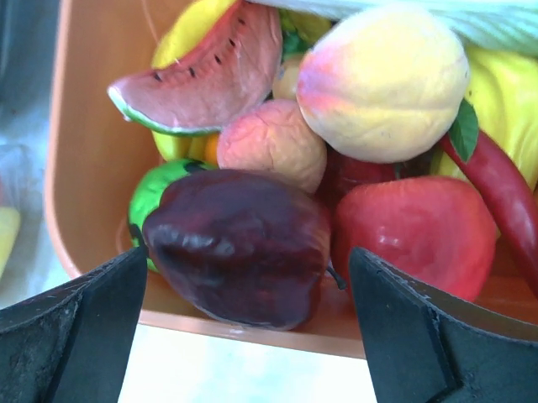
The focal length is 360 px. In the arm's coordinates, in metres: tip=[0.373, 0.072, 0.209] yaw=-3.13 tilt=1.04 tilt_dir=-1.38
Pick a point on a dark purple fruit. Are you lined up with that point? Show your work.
Dark purple fruit: at (235, 228)
Where the gripper would land if lowered vertically: (247, 254)
Gap right in the picture ~ -0.001 m
Gap up in the picture ~ 0.010 m
Picture right, in the arm's axes = (cos(yaw), sin(yaw)) = (cos(-3.13), sin(-3.13)) = (-1.000, -0.012)
Picture up, in the arm's axes = (-sin(yaw), cos(yaw)) = (0.012, -1.000)
Move = gap right * picture right + gap up * picture up = -0.001 * (-1.000, -0.012) + 0.010 * (0.012, -1.000) = (0.001, -0.010) m
Target = tip + move = (0.373, 0.072) + (0.001, -0.010) = (0.374, 0.062) m
Length of the move = sqrt(0.001**2 + (-0.010)**2) = 0.010 m
Lined up (within 0.02 m)? 0.010 < 0.02, so yes
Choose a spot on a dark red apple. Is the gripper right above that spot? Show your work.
Dark red apple: at (419, 220)
Where the gripper would land if lowered vertically: (247, 254)
Gap right in the picture ~ 0.070 m
Gap up in the picture ~ 0.015 m
Picture right, in the arm's axes = (cos(yaw), sin(yaw)) = (cos(-3.13), sin(-3.13)) = (-1.000, -0.012)
Picture up, in the arm's axes = (-sin(yaw), cos(yaw)) = (0.012, -1.000)
Move = gap right * picture right + gap up * picture up = 0.070 * (-1.000, -0.012) + 0.015 * (0.012, -1.000) = (-0.070, -0.016) m
Target = tip + move = (0.373, 0.072) + (-0.070, -0.016) = (0.303, 0.056) m
Length of the move = sqrt((-0.070)**2 + (-0.016)**2) = 0.072 m
Lined up (within 0.02 m)? 0.072 >= 0.02, so no
